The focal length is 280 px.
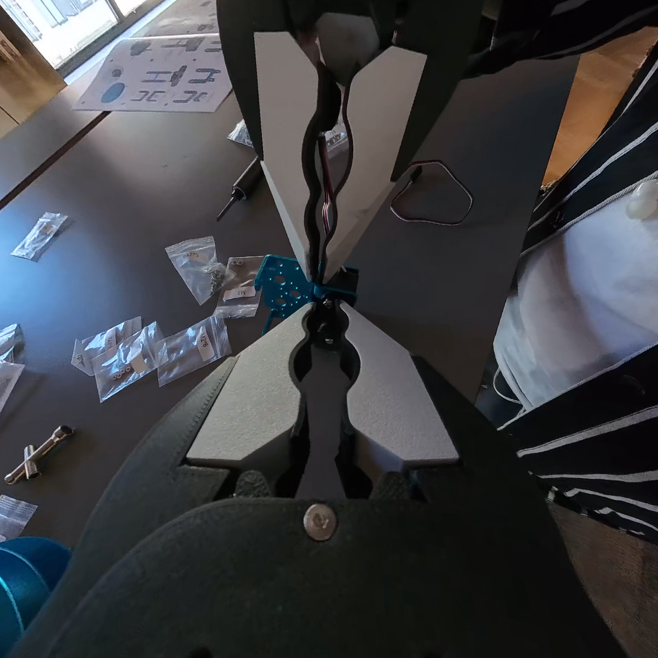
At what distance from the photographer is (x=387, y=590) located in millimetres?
42

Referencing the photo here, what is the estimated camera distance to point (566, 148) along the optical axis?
1598 millimetres

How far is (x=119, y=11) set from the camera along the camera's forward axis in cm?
266.2

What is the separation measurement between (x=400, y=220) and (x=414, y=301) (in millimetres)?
81

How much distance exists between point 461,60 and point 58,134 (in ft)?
1.945

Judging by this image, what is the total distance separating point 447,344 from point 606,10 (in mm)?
253

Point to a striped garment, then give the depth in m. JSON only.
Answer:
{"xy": [587, 160], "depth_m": 0.215}

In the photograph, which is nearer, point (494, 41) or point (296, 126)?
point (296, 126)

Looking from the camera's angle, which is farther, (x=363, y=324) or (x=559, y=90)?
(x=559, y=90)

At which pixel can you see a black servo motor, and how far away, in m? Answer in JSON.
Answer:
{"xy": [347, 284], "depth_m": 0.163}

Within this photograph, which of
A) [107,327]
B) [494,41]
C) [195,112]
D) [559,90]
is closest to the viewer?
[494,41]

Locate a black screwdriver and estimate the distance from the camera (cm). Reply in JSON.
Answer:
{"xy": [238, 189], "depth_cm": 27.2}

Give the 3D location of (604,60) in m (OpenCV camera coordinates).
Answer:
(1.853, -1.807, 1.856)

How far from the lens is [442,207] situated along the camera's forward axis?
23.7cm

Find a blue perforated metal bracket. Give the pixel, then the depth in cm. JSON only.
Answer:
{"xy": [284, 288], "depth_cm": 17.5}

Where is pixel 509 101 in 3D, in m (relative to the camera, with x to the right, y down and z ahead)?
(0.182, -0.230, 0.279)

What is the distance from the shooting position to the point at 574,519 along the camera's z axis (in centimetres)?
92.8

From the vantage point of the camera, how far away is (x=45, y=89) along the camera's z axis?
2.249 metres

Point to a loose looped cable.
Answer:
(430,194)

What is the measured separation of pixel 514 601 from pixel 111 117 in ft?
2.043

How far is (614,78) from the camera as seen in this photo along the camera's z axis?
1.774 metres

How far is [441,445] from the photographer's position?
0.219 feet

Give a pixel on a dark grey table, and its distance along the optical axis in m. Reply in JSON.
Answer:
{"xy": [427, 284], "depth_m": 0.209}
